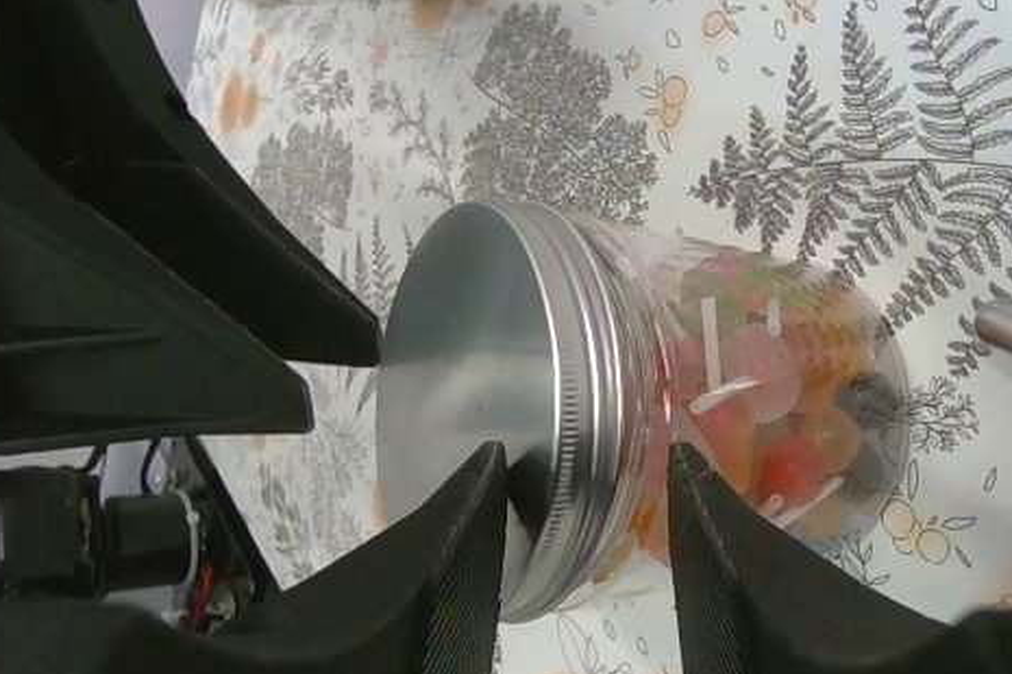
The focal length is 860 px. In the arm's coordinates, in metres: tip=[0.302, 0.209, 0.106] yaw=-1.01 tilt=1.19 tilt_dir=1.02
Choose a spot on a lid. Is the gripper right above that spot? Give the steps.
Lid: at (501, 340)
Where the gripper would land: (589, 460)
Gap right in the image ≈ -0.014 m
Gap up in the image ≈ 0.022 m
Image right, in the arm's axes = (cos(yaw), sin(yaw)) = (cos(-1.01), sin(-1.01)) = (0.532, -0.847)
Image up, in the arm's axes = (-sin(yaw), cos(yaw)) = (0.847, 0.532)
Move = gap right × image right + gap up × image up = -0.014 × (0.532, -0.847) + 0.022 × (0.847, 0.532) = (0.011, 0.024) m
Goal = tip + move = (0.302, 0.209) + (0.011, 0.024) = (0.313, 0.233) m
Distance to move = √(0.011² + 0.024²) = 0.026 m
Lined up (within 0.02 m)? 0.026 ≥ 0.02, so no
